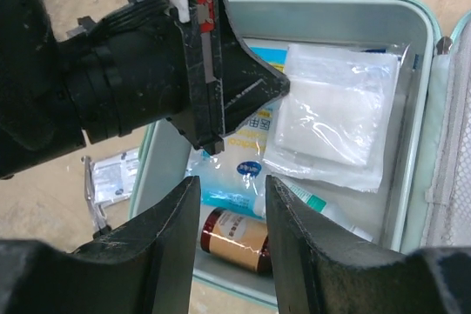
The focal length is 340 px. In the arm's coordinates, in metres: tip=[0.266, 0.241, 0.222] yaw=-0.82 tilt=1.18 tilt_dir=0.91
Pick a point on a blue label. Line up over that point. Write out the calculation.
Blue label: at (251, 168)
Going straight down, the gripper lands at: (312, 214)
Gap right in the picture ≈ -0.054 m
Gap up in the picture ≈ 0.046 m
Picture right, in the arm's axes = (cos(yaw), sin(yaw)) = (cos(-0.82), sin(-0.82)) = (0.682, -0.731)
Picture up, in the arm's axes = (-sin(yaw), cos(yaw)) = (0.731, 0.682)
Move = gap right × picture right + gap up × picture up = -0.054 × (0.682, -0.731) + 0.046 × (0.731, 0.682) = (-0.003, 0.071) m
New position = tip + move = (0.266, 0.241) + (-0.003, 0.071) = (0.263, 0.312) m
Length of the move = √((-0.003)² + 0.071²) = 0.071 m
Lined up already (within 0.02 m)? 0.071 ≥ 0.02, so no
